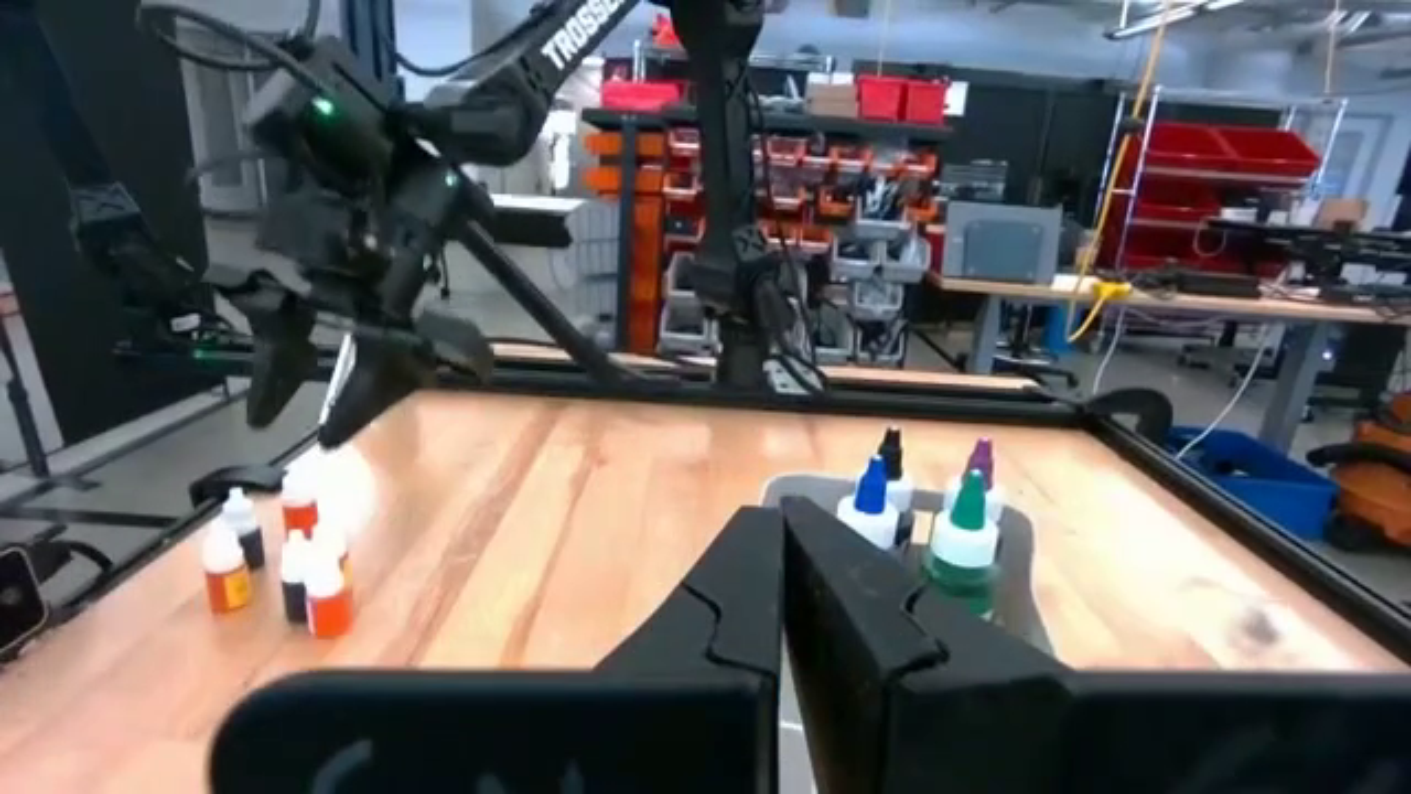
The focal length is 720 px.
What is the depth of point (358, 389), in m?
0.42
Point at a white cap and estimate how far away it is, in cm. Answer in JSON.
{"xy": [223, 554], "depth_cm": 36.9}
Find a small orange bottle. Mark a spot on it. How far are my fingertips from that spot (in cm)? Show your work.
Where the fingertips would meet: pixel (779, 522), depth ≈ 10.9 cm
Small orange bottle: pixel (325, 587), depth ≈ 35.6 cm
Forward = object depth - fingertip depth = 35.6 - 10.9 = 24.7 cm
Right of the fingertips ≈ -20.3 cm
Down from the fingertips ≈ 7.5 cm
Straight-line distance = √(forward² + right² + down²) = √(24.7² + (-20.3)² + 7.5²) = 32.8 cm
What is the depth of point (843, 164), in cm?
214.8
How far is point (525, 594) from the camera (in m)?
0.41
